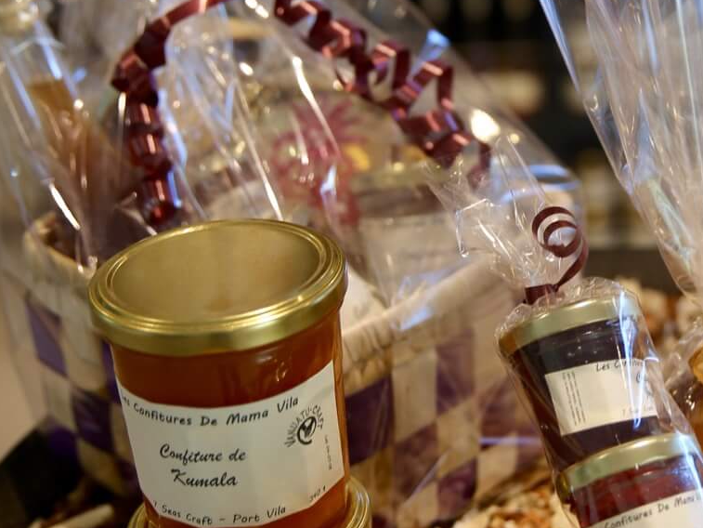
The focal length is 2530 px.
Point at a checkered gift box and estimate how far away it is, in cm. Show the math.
Location: (387, 382)
Opposite edges: (23, 344), (527, 424)
Size in the image = √((527 - 23)² + (424 - 344)²) = 510 px
Physical size ≈ 19.5 cm
Depth = focal length × physical size / size in the image = 2530 × 19.5 / 510 = 96.7 cm
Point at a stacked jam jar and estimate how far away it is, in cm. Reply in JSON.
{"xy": [240, 473], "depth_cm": 80.9}
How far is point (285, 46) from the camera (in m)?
1.043
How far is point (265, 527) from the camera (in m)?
0.820
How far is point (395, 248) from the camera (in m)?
0.975
